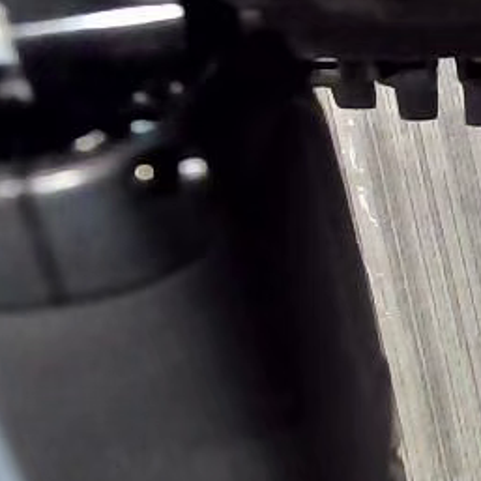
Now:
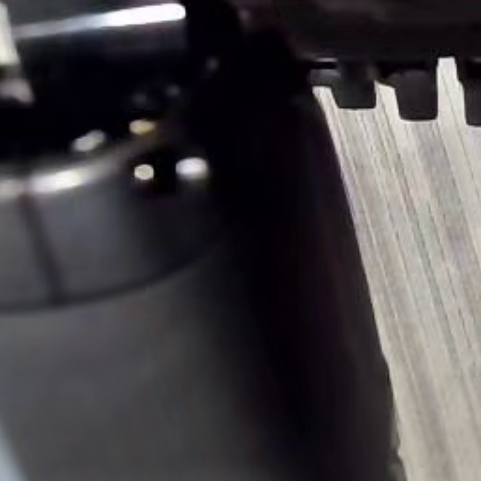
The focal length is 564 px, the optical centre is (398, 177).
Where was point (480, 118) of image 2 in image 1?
on the gripper
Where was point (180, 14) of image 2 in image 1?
on the gripper
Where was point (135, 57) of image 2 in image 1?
on the gripper
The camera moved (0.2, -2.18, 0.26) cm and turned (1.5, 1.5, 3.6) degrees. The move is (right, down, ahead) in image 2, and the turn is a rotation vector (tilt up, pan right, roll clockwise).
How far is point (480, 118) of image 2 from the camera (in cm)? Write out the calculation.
In image 1: it moves with the camera, so can't triangulate
Depth ≈ 12.8 cm
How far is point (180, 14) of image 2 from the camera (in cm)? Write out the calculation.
In image 1: it moves with the camera, so can't triangulate
Depth ≈ 5.2 cm
